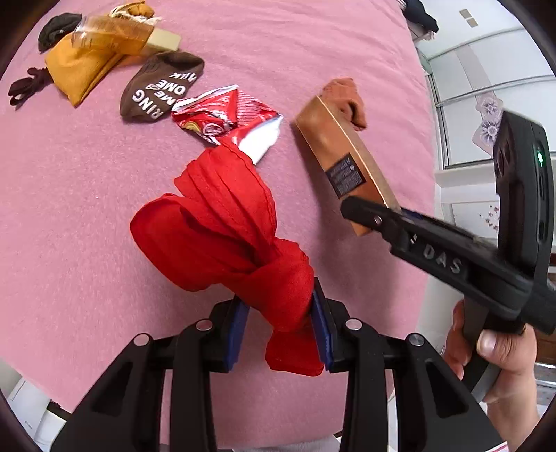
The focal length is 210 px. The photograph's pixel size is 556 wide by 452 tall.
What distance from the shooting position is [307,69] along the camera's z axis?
0.199 m

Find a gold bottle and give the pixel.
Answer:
[117, 31]

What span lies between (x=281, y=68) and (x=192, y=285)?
232mm

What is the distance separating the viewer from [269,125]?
16.7cm

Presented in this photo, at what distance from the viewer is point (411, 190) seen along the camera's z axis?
27.4 cm

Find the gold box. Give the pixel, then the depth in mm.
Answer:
[333, 149], 156 mm

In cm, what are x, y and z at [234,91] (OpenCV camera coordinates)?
(-4.0, -12.6, 15.9)

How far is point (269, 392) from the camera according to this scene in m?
0.181

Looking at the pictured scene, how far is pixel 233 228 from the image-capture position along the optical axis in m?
0.080

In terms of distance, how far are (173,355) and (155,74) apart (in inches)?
8.80

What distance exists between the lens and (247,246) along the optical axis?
0.085 meters

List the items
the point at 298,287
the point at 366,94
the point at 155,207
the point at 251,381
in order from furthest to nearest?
the point at 366,94
the point at 251,381
the point at 298,287
the point at 155,207

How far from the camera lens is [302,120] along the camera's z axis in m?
0.174

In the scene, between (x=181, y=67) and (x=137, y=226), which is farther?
(x=181, y=67)

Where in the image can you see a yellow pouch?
[76, 70]

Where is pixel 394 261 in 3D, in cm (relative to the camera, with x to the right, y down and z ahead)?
(15.4, 3.8, 25.4)

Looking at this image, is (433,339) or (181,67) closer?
(181,67)

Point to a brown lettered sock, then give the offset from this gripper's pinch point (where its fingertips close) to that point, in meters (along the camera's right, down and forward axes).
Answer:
(160, 90), offset (-0.106, -0.162, 0.008)

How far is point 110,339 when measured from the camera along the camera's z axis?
0.416 feet

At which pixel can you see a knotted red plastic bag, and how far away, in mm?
(215, 222), 79 mm

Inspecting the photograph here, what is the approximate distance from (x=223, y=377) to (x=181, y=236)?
6.38 inches

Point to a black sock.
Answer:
[56,27]

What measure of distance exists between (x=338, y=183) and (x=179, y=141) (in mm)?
136
